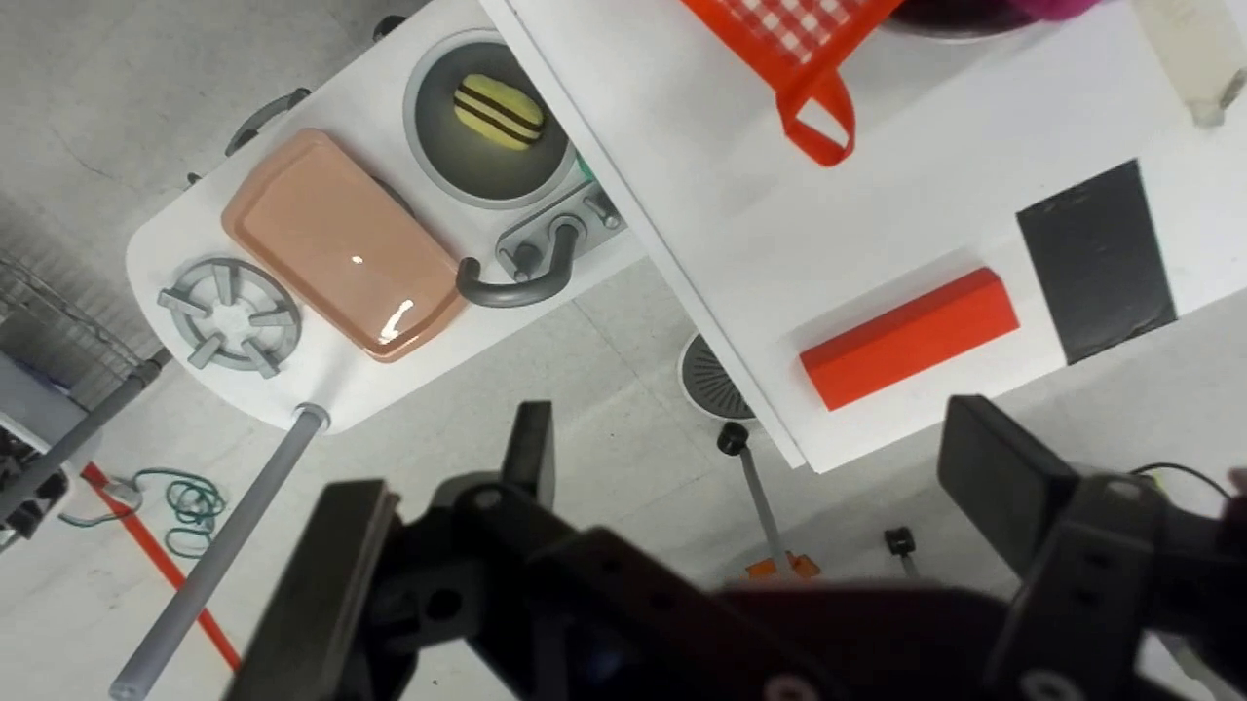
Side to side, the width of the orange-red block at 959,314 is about 3.1 cm.
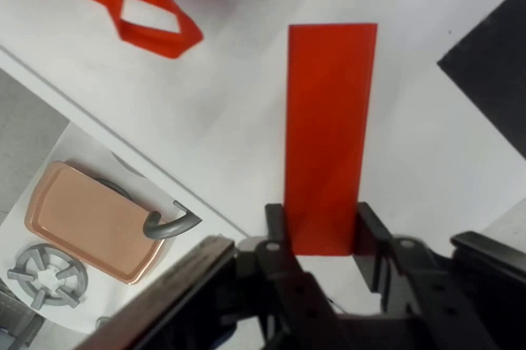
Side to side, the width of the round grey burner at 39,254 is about 13.0 cm.
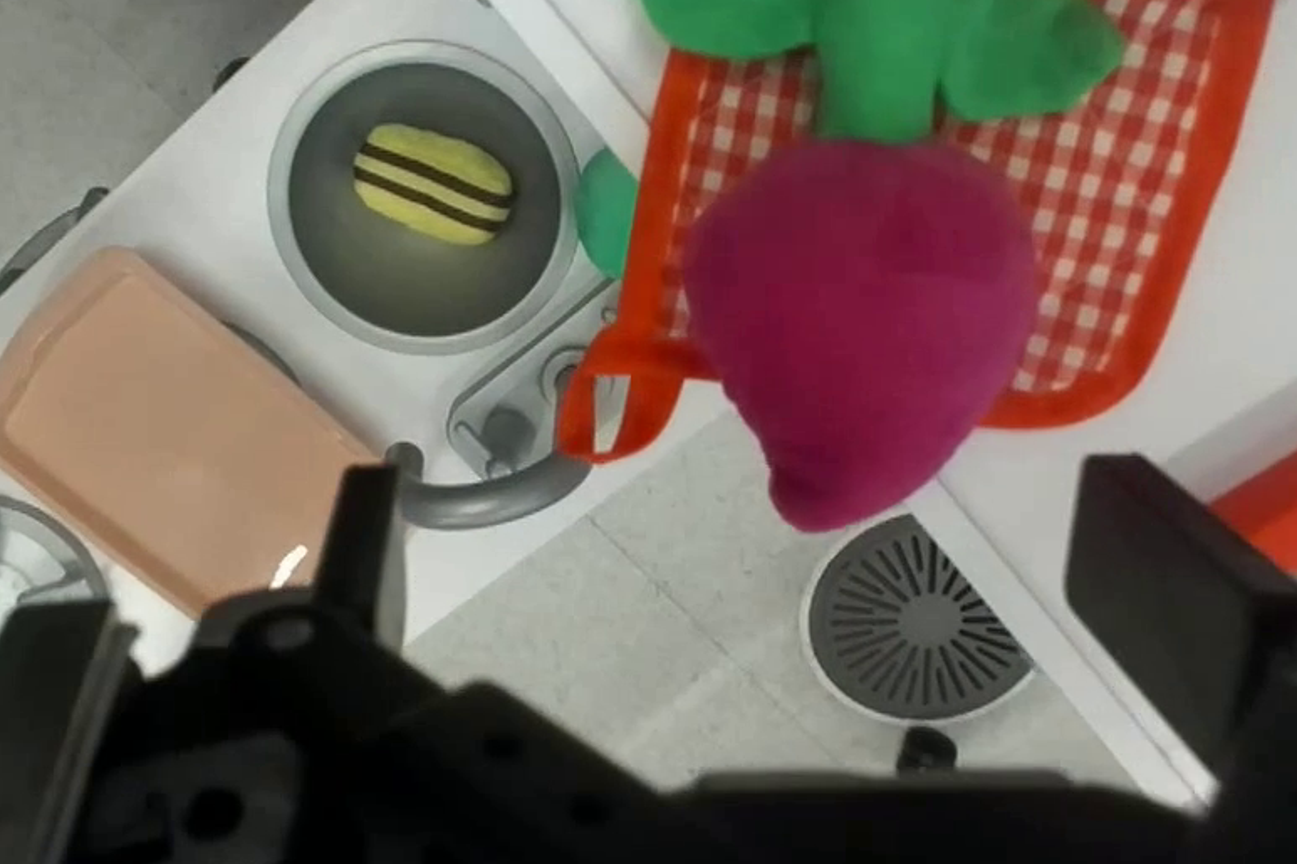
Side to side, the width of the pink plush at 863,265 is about 5.7 cm.
